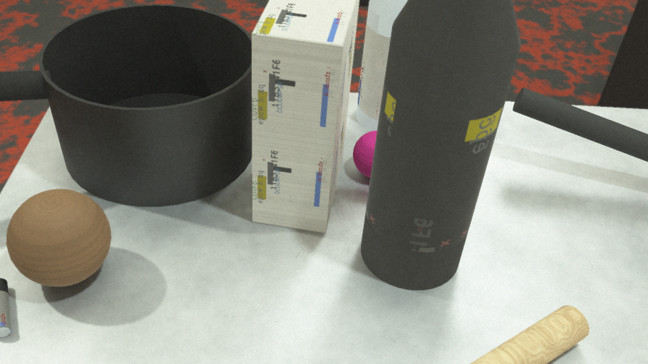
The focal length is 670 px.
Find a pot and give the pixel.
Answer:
(147,76)

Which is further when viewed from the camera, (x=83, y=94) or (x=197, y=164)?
(x=83, y=94)

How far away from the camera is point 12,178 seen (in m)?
0.551

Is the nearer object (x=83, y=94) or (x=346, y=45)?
(x=346, y=45)

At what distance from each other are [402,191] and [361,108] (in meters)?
0.214

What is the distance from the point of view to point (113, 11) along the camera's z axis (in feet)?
1.929

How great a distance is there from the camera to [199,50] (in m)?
0.622

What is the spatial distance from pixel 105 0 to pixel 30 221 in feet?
8.120

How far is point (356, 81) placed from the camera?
2329mm

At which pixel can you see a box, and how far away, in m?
[300, 108], 0.454 m

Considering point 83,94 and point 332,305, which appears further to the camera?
point 83,94

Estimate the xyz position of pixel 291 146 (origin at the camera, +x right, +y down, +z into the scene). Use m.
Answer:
(-0.023, -0.025, 0.476)

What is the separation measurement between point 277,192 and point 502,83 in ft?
0.637

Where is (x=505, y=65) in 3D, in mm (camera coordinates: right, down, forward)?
(102, -66, 376)

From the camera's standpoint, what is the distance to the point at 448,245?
46.2cm

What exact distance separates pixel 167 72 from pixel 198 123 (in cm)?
16.6

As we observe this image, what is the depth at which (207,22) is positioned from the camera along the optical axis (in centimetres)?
60.1

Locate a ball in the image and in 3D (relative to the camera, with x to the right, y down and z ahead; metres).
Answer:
(58, 237), at (-0.169, 0.036, 0.427)

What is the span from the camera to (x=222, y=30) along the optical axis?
597 millimetres

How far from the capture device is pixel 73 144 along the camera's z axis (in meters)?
0.516
